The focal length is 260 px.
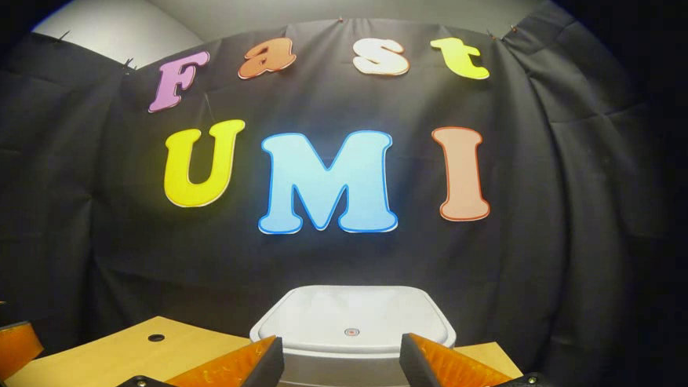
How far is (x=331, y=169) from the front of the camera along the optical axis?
0.614 m

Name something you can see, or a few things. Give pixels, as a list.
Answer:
- white desktop bin [350, 383]

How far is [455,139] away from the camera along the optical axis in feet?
2.073

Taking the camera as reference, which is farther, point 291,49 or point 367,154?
point 291,49

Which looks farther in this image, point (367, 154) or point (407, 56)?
point (407, 56)

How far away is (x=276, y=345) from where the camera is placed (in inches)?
4.79

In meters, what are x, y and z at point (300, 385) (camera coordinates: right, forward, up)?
(-0.038, 0.148, -0.181)

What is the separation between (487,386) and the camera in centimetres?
6.1

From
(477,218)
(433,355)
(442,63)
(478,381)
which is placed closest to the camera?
(478,381)

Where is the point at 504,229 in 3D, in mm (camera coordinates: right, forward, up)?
(451, 590, -96)

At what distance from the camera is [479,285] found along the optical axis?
1.859 feet

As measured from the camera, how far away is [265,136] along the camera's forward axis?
0.657m

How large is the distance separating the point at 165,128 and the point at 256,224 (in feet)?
1.773

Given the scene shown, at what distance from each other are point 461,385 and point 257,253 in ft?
1.983

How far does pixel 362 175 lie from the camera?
0.608 metres

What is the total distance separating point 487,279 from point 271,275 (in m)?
0.589

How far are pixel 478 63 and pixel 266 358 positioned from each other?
102.4 centimetres

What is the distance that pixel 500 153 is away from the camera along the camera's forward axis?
2.052 ft
